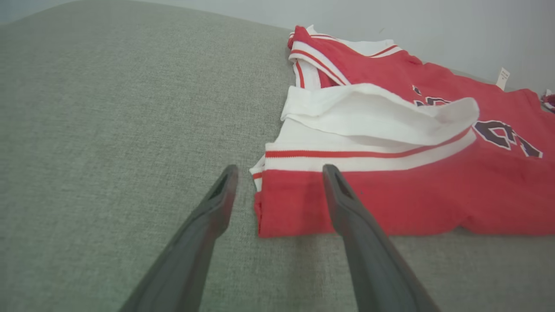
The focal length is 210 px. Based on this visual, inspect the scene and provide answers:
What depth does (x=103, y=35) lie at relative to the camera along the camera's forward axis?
206 mm

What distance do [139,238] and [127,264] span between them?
0.49 inches

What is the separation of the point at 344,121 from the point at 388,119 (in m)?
0.031

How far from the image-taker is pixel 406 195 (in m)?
0.134

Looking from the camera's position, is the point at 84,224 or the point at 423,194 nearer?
the point at 84,224

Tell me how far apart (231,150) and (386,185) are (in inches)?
4.05

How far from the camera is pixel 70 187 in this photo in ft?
0.356

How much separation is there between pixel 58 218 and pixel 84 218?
0.041ft

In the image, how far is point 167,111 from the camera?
0.493 feet

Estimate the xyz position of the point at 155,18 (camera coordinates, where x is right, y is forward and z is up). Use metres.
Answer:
(-0.154, 0.252, 0.184)

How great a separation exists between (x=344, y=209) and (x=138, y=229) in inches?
3.95

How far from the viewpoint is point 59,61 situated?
0.168 meters

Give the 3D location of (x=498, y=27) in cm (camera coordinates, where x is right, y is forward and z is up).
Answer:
(55.1, 48.4, 34.9)

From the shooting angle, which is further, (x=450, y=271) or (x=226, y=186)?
(x=450, y=271)

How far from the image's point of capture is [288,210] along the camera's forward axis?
118 mm

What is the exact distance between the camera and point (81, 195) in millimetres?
107

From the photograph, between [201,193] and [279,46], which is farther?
[279,46]

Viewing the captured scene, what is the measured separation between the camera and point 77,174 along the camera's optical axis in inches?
4.44

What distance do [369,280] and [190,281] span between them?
0.054 metres

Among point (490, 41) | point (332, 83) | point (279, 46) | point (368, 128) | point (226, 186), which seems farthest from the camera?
point (490, 41)

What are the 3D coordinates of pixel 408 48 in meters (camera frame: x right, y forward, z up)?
(0.335, 0.530, 0.306)

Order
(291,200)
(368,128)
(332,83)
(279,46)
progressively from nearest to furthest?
(291,200) → (368,128) → (332,83) → (279,46)

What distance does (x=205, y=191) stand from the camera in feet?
0.399
